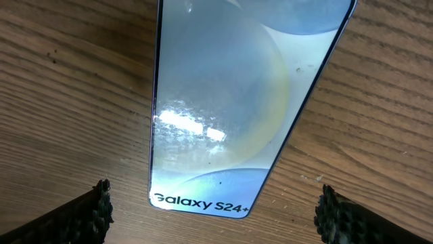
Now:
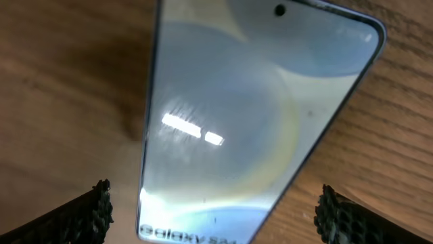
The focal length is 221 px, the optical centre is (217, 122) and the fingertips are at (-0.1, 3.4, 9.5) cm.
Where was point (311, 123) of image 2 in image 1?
[300, 80]
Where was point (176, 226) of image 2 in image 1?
[185, 193]
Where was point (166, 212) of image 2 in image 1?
[175, 180]
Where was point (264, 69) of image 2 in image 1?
[256, 32]
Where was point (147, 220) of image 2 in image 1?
[158, 189]
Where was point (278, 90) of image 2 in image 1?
[269, 50]
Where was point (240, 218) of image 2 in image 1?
[243, 180]
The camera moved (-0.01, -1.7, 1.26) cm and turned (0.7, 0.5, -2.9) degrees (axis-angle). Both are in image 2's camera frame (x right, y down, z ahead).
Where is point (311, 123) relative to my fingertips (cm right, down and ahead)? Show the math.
In image 1: (300, 80)
Lens distortion: small
Corrected for the turn = (300, 80) rotated by (-0.7, -0.5, 2.9) degrees = (300, 87)
Shift in y = 87 - 123 = -36 px
Pixels from centre = 87 - 122 = -35 px
Depth = (focal length × move down - pixels from centre × move ahead) / shift = (221 × (-1.7) - (-35) × 1.26) / (-36) = (-375.7 - (-44.1)) / (-36) = -331.6 / (-36) = 9.2 cm
Right of the camera = (x - centre x) × depth / focal length = (311 - 217) × 9.2 / 221 = 3.9 cm
Down from the camera = (y - centre y) × depth / focal length = (123 - 122) × 9.2 / 221 = 0.0 cm
Offset = (right, down, depth) - fingertips = (3.9, 0.0, 9.2) - (-0.1, 3.4, 9.5) = (4.0, -3.4, -0.3) cm
Between the fingers? no
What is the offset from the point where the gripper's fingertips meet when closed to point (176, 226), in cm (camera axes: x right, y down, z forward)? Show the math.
In image 1: (185, 193)
Lens distortion: small
Corrected for the turn = (185, 193) rotated by (-0.7, -0.5, 2.9) degrees = (179, 194)
Shift in y = 194 - 226 = -32 px
Pixels from centre = 194 - 122 = 72 px
Depth = (focal length × move down - pixels from centre × move ahead) / shift = (221 × (-1.7) - 72 × 1.26) / (-32) = (-375.7 - 90.72) / (-32) = -466.42 / (-32) = 14.6 cm
Right of the camera = (x - centre x) × depth / focal length = (176 - 217) × 14.6 / 221 = -2.7 cm
Down from the camera = (y - centre y) × depth / focal length = (226 - 122) × 14.6 / 221 = 6.9 cm
Offset = (right, down, depth) - fingertips = (-2.7, 6.9, 14.6) - (-0.1, 3.4, 9.5) = (-2.6, 3.5, 5.1) cm
Between the fingers? no
